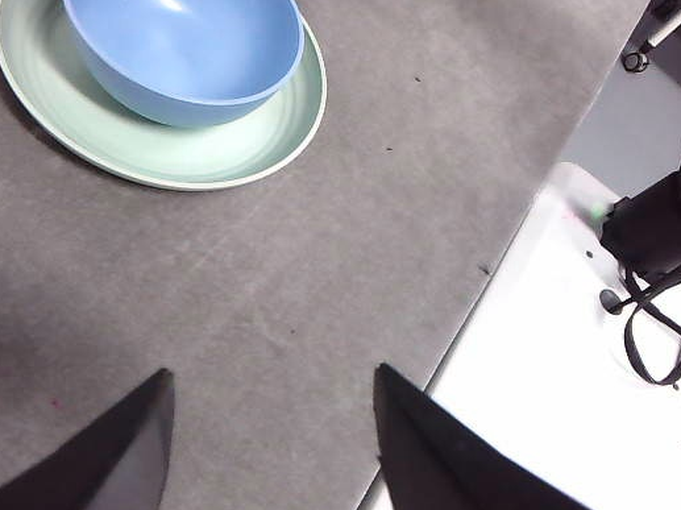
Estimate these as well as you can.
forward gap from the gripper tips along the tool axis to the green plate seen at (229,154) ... 26.2 centimeters
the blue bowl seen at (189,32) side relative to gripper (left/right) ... left
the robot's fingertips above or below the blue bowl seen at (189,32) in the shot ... below
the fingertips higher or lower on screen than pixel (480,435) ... higher
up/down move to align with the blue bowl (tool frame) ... up: 6.1 centimeters
